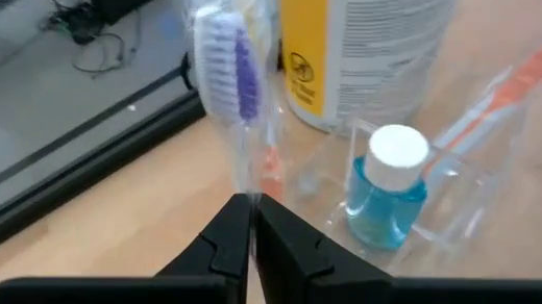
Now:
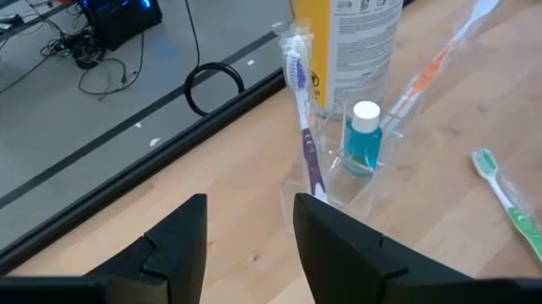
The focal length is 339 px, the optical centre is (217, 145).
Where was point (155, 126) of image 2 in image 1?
[150, 109]
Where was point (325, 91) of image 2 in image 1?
[323, 90]
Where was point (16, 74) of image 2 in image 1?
[11, 48]
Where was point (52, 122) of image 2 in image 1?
[43, 101]
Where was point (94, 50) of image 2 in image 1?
[91, 24]
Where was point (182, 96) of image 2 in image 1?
[179, 78]
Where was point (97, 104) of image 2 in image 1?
[91, 83]
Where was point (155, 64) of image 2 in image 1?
[155, 40]
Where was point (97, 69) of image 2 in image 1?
[93, 44]
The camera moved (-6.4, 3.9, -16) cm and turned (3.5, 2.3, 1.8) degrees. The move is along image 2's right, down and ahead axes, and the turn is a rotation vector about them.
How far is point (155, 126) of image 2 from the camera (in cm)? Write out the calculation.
In image 1: (150, 109)
Lens distortion: small
With the camera's turn undone = (150, 109) rotated by (-3.5, -2.3, -1.8) degrees = (135, 132)
Shift in x = 135 − 155 = -20 px
Pixels from centre = 135 − 217 = -82 px
Depth = (focal length × move right − pixels from centre × move ahead) / shift = (339 × (-6.4) − (-82) × (-16)) / (-20) = (-2169.6 − 1312) / (-20) = -3481.6 / (-20) = 174.1 cm
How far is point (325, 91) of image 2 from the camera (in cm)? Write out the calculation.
In image 1: (323, 90)
Lens distortion: small
With the camera's turn undone = (323, 90) rotated by (-3.5, -2.3, -1.8) degrees = (306, 109)
Shift in x = 306 − 325 = -19 px
Pixels from centre = 306 − 217 = 89 px
Depth = (focal length × move right − pixels from centre × move ahead) / shift = (339 × (-6.4) − 89 × (-16)) / (-19) = (-2169.6 − (-1424)) / (-19) = -745.6 / (-19) = 39.2 cm
